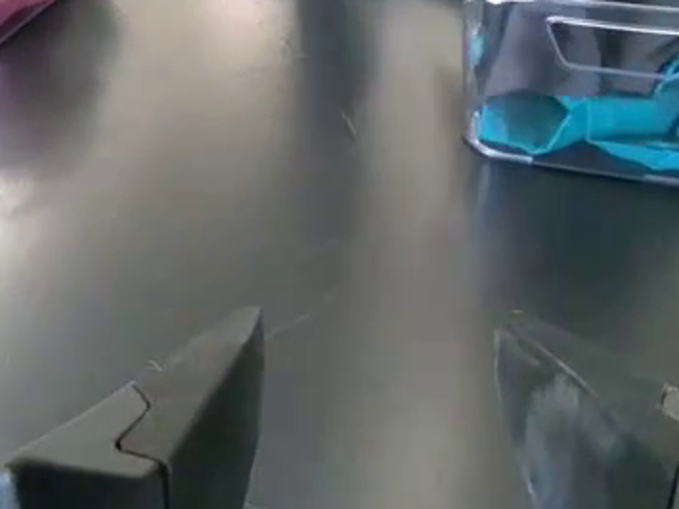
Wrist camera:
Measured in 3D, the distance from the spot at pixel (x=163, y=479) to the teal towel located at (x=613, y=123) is 0.324 meters.
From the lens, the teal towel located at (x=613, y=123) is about 0.325 meters away.
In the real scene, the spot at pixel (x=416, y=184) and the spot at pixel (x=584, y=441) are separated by 0.285 meters, point to point.
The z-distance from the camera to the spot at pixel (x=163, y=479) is 0.058 meters.
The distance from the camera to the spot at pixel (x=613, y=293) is 0.297 meters.
